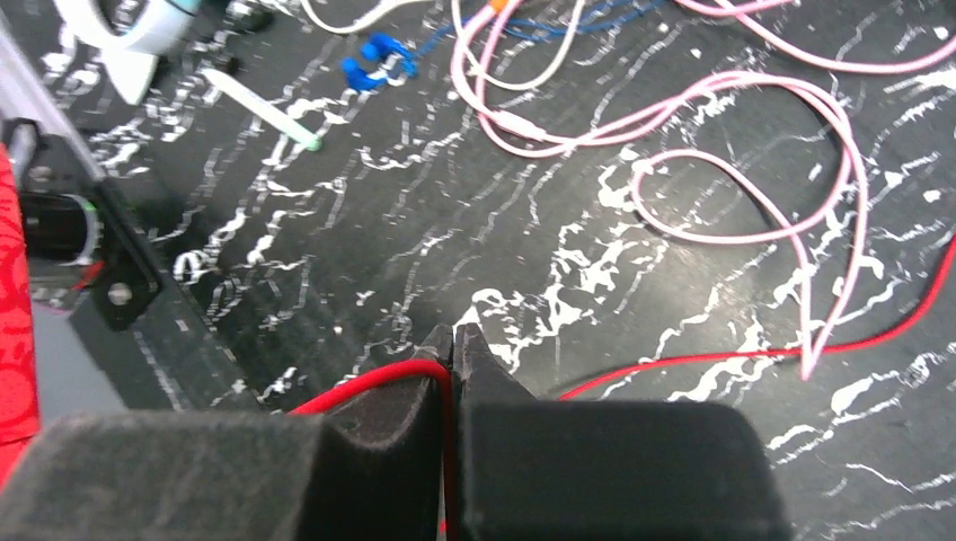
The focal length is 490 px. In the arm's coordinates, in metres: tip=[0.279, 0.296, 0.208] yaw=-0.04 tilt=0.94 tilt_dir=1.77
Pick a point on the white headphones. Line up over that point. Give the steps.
White headphones: at (131, 50)
Where the gripper would land: (549, 307)
Offset right in the picture ≈ -0.342 m
Offset up in the picture ≈ 0.214 m
Picture right, in the arm's axes = (cos(yaw), sin(yaw)) = (cos(-0.04), sin(-0.04)) = (0.999, -0.040)
Picture up, in the arm's axes = (-sin(yaw), cos(yaw)) = (0.040, 0.999)
Move = offset right × picture right + offset up × picture up = -0.342 × (0.999, -0.040) + 0.214 × (0.040, 0.999) = (-0.333, 0.227) m
Target = tip + move = (0.279, 0.296) + (-0.333, 0.227) = (-0.054, 0.523) m
Distance to move = √((-0.333)² + 0.227²) = 0.403 m
Already lined up (within 0.02 m)? 0.403 ≥ 0.02, so no
